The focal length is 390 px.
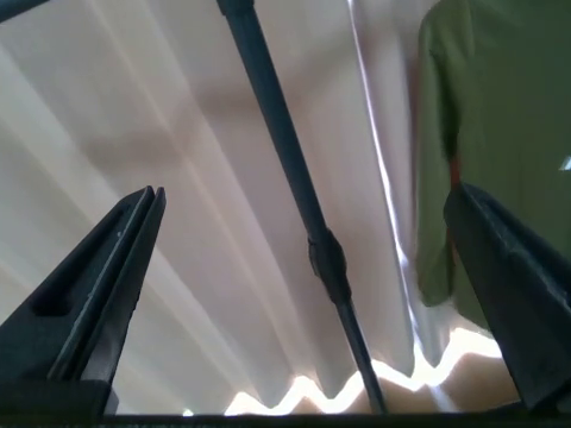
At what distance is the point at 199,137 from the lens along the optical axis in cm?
56.4

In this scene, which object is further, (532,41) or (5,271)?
(5,271)

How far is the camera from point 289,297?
2.736ft

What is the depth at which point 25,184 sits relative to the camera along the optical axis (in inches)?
22.06

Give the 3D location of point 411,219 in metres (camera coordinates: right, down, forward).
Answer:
(0.235, 0.010, 0.735)

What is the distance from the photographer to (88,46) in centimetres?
45.6

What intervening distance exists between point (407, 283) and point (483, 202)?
0.739 metres

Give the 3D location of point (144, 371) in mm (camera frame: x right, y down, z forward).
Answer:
(-354, 395, 949)

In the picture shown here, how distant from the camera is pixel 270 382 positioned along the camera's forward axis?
1081mm

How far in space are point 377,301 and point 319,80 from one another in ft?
1.811

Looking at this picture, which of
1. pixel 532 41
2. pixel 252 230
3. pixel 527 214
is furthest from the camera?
pixel 252 230

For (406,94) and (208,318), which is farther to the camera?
(208,318)

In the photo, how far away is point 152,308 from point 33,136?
0.428 meters

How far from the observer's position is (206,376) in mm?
1011

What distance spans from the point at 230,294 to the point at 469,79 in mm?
586

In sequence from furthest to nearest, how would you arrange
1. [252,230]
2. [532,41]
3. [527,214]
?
[252,230]
[527,214]
[532,41]

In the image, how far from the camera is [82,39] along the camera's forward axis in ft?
1.473

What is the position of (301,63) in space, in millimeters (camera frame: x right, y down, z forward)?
(20, -199, 509)

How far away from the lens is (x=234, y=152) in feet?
1.919

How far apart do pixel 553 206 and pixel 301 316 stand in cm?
54.3

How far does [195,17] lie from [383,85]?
0.266 metres

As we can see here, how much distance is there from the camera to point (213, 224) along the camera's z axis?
0.681 metres

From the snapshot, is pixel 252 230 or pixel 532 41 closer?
pixel 532 41
